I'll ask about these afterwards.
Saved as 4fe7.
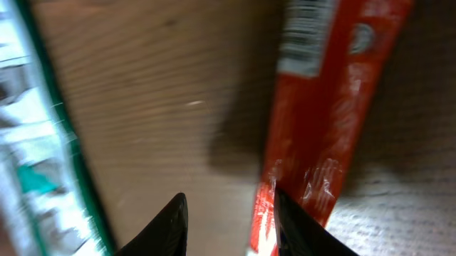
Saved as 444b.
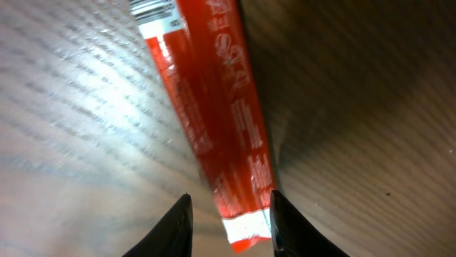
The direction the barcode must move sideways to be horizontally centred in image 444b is right.
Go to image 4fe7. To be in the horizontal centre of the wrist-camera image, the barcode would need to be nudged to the left.
